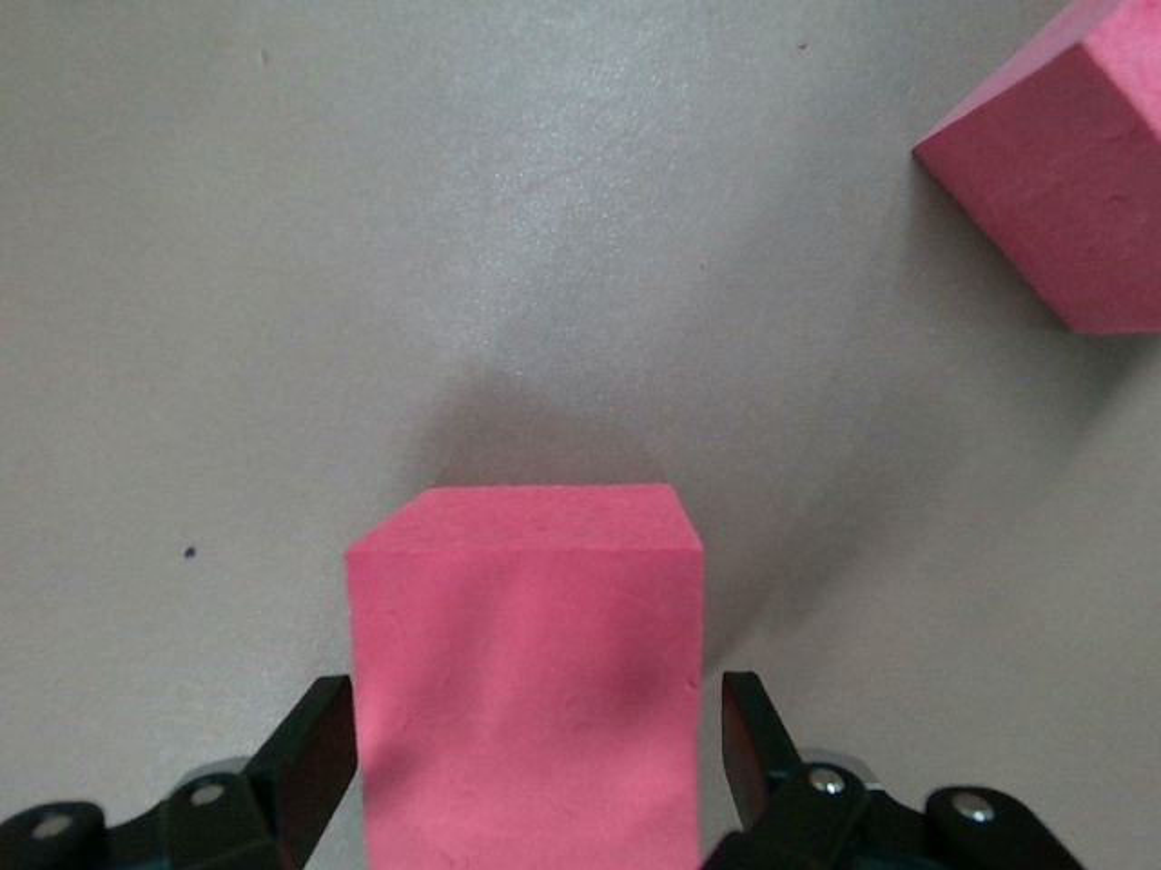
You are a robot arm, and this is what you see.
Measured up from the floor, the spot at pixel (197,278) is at 0.0 in.
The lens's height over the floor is 6.7 in.
